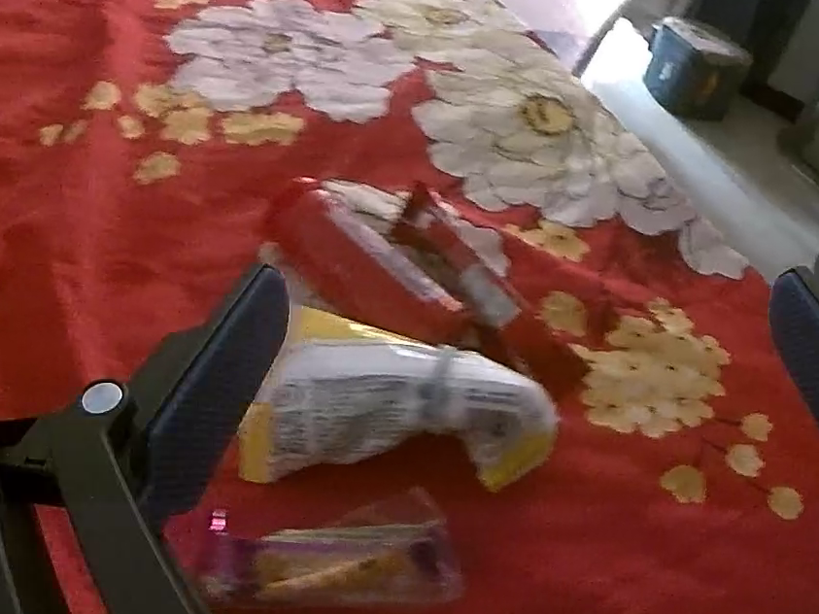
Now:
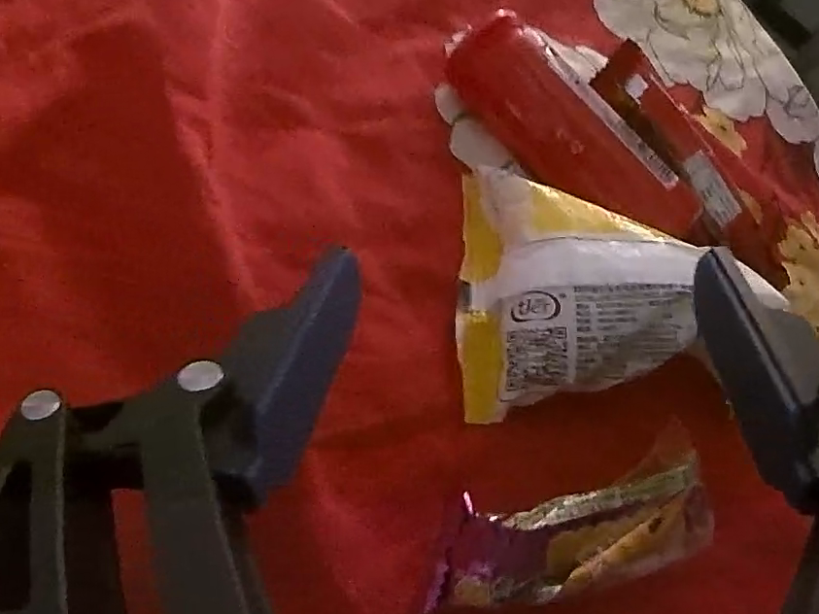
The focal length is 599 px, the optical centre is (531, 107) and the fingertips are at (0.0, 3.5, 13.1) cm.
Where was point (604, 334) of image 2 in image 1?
[333, 415]
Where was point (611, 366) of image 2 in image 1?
[348, 441]
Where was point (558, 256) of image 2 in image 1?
[306, 359]
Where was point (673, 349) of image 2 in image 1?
[402, 428]
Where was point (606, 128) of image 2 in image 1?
[372, 259]
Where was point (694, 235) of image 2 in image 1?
[452, 337]
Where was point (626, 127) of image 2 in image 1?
[398, 256]
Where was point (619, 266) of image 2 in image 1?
[344, 363]
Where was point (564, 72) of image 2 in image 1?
[352, 219]
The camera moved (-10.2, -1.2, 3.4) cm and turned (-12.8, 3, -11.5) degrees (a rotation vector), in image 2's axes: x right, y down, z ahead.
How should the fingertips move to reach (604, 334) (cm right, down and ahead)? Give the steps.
Same point in image 1: (333, 415)
Lens distortion: too large to triangulate
Estimated depth: about 13.9 cm
Right of the camera: about 1.8 cm
Down from the camera: about 5.6 cm
From the fingertips = (right, down, depth) - fingertips = (1.8, 5.6, 13.9) - (0.0, 3.5, 13.1) = (1.8, 2.1, 0.8) cm
Between the fingers? no
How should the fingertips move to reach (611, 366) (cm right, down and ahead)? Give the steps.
Same point in image 1: (348, 441)
Lens distortion: too large to triangulate
Estimated depth: about 14.0 cm
Right of the camera: about 2.0 cm
Down from the camera: about 6.6 cm
From the fingertips = (right, down, depth) - fingertips = (2.0, 6.6, 14.0) - (0.0, 3.5, 13.1) = (2.0, 3.1, 0.9) cm
Between the fingers? no
